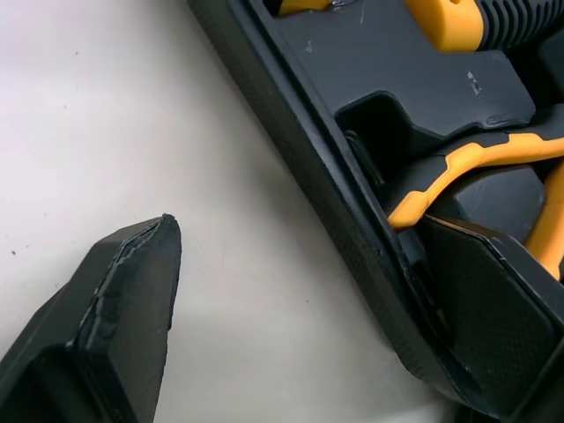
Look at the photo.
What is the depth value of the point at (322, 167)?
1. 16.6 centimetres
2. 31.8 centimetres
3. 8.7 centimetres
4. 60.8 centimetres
3. 8.7 centimetres
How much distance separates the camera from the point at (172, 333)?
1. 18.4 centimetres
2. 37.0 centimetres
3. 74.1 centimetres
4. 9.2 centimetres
4. 9.2 centimetres
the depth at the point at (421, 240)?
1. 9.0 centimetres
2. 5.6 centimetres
1. 9.0 centimetres
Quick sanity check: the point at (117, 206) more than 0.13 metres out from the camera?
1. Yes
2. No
2. No
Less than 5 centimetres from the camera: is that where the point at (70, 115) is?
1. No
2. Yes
1. No
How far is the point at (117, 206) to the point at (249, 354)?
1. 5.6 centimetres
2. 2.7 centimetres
1. 5.6 centimetres
